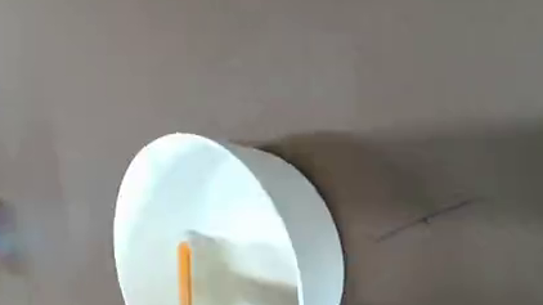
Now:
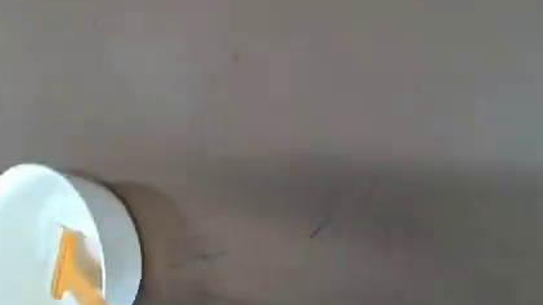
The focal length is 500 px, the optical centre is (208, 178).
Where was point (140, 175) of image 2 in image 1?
[312, 120]
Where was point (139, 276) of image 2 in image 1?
[343, 261]
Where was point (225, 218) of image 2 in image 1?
[467, 140]
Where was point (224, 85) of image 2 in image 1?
out of view
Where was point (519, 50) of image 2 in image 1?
out of view
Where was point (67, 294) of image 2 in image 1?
out of view
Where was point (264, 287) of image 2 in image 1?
out of view
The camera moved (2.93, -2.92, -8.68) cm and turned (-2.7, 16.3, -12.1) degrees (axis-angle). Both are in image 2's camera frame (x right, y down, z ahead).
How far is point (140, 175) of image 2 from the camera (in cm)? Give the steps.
Same point in image 1: (312, 120)
Lens distortion: small
Without the rotation = (312, 120) rotated by (2.7, -16.3, 12.1) degrees = (182, 105)
Disparity in y = 105 - 175 = -70 px
Pixels from centre = 105 - 178 = -73 px
Depth = (focal length × move down - pixels from centre × move ahead) / disparity = (500 × (-2.92) - (-73) × (-8.68)) / (-70) = (-1460 - 633.64) / (-70) = -2093.64 / (-70) = 29.9 cm
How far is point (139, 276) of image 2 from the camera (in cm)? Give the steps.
Same point in image 1: (343, 261)
Lens distortion: small
Without the rotation = (343, 261) rotated by (2.7, -16.3, 12.1) degrees = (181, 246)
Disparity in x = 181 - 139 = 42 px
Pixels from centre = 181 - 208 = -27 px
Depth = (focal length × move right - pixels from centre × move ahead) / disparity = (500 × 2.93 - (-27) × (-8.68)) / 42 = (1465 - 234.36) / 42 = 1230.64 / 42 = 29.3 cm
